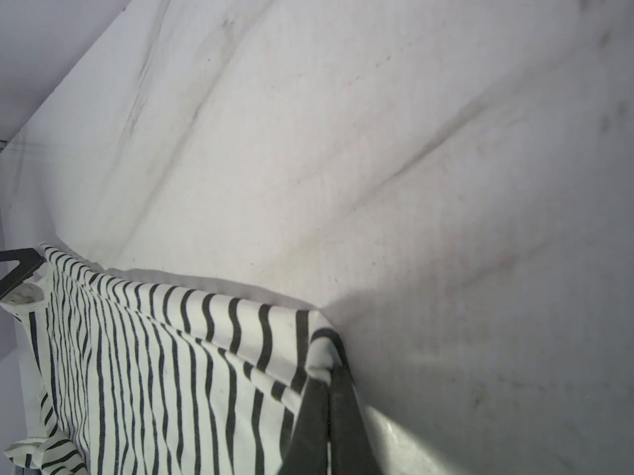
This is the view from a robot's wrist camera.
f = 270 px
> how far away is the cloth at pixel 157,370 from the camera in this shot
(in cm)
about 18.3 centimetres
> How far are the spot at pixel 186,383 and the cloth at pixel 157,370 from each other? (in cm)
about 3.6 centimetres
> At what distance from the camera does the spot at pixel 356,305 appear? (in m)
about 0.096 metres
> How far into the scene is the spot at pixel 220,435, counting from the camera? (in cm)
about 14.6 centimetres
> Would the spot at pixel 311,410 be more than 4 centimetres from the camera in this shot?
yes
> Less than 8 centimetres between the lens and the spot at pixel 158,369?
no
